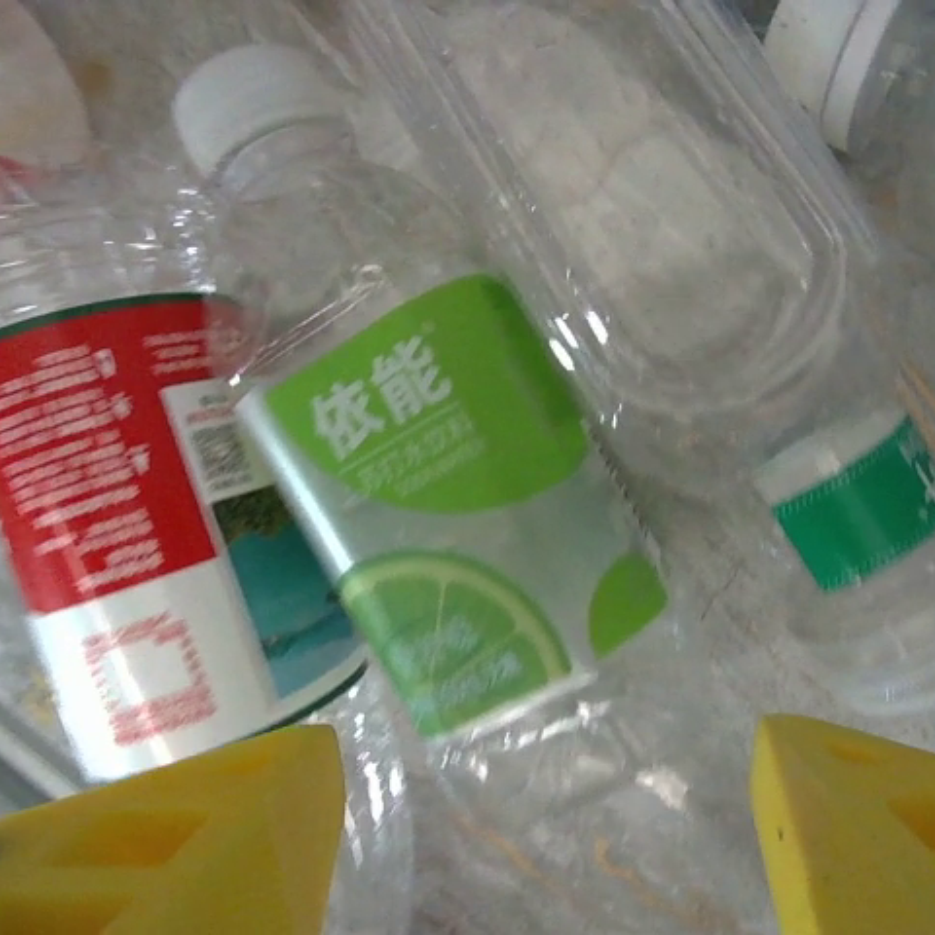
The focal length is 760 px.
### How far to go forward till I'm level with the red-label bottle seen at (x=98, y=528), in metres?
That'd be 0.056 m.

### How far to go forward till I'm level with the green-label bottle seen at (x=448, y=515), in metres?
That'd be 0.050 m.

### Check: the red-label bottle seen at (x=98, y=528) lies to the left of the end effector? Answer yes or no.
yes

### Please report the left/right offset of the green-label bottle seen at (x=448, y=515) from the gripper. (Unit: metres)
Something like 0.017 m to the left.

